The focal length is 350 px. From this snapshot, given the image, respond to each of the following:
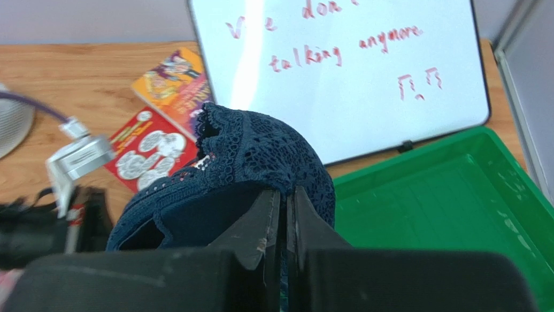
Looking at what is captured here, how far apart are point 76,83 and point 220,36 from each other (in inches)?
15.25

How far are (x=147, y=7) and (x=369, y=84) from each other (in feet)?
1.501

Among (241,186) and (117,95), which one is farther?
(117,95)

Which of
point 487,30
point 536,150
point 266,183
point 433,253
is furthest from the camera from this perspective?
point 487,30

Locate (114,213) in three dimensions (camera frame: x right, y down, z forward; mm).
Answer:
(-258, 91, 553)

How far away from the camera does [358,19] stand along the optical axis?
1.643 ft

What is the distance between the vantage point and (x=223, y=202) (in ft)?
0.453

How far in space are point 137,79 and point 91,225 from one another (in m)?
0.434

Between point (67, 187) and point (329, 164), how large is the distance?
13.45 inches

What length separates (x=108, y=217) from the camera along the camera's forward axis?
1.136 feet

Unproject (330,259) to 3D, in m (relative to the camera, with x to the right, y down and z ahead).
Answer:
(0.005, 0.010, 0.034)

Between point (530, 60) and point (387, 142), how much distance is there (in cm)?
30.0

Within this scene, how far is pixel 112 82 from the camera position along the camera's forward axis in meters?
0.690

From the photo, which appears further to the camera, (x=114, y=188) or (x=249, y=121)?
(x=114, y=188)

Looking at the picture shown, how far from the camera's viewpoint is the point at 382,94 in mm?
517

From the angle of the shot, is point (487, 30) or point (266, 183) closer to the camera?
point (266, 183)

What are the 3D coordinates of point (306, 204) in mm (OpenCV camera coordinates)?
(10, 16, 116)

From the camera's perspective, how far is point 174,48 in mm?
721

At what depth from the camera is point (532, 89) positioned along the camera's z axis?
56.4 cm

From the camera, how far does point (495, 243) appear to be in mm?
468

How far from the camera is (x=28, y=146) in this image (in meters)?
0.636

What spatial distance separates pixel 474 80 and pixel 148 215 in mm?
543

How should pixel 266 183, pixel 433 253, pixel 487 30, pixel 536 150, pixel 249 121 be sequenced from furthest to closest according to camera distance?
pixel 487 30
pixel 536 150
pixel 249 121
pixel 266 183
pixel 433 253
